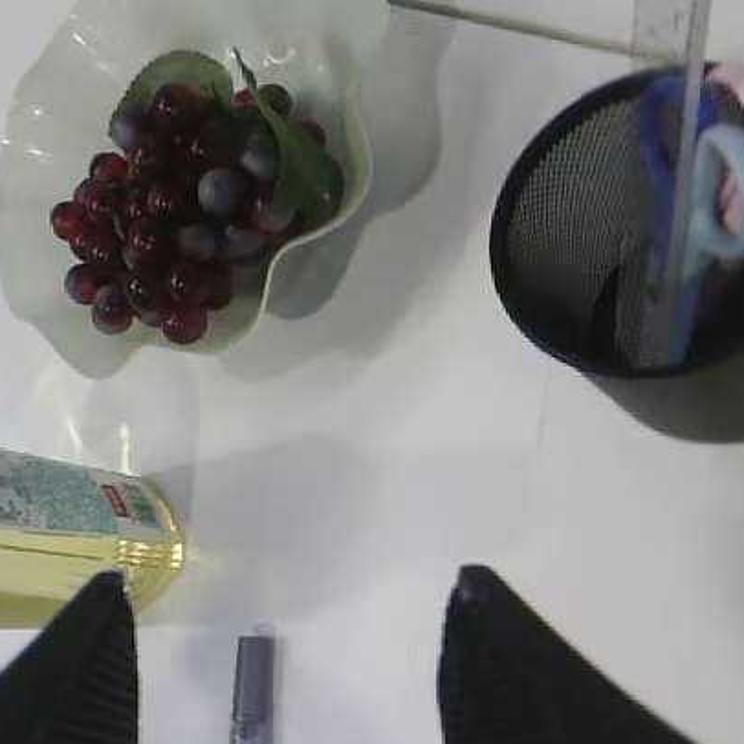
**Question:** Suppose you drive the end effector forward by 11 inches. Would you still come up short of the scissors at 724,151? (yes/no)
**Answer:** no

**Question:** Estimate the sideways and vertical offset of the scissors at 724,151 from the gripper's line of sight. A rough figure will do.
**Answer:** right 4 inches, up 2 inches

